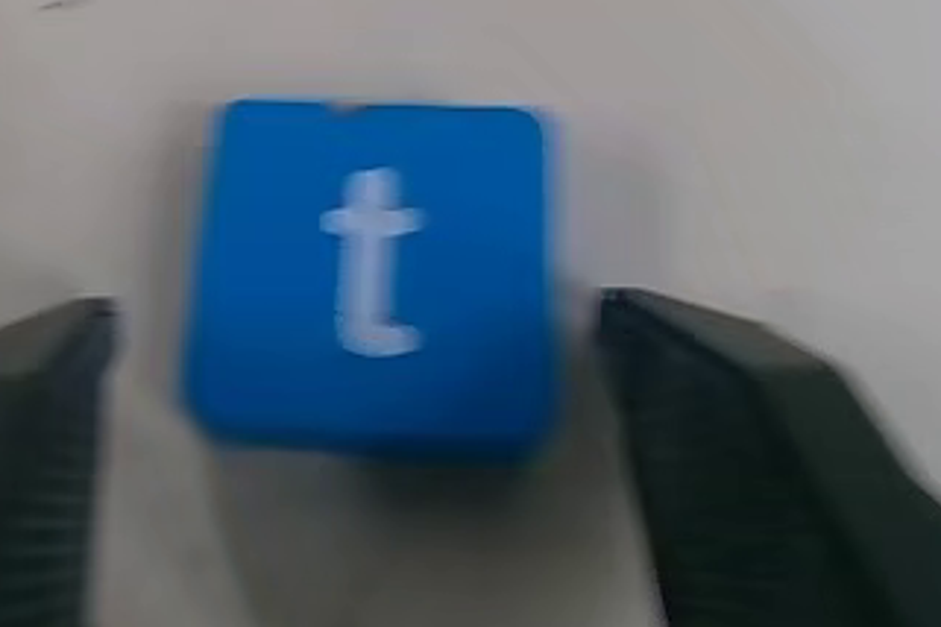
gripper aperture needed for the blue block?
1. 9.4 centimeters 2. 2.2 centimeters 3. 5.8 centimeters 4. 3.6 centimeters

4

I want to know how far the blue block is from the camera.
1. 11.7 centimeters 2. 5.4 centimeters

1

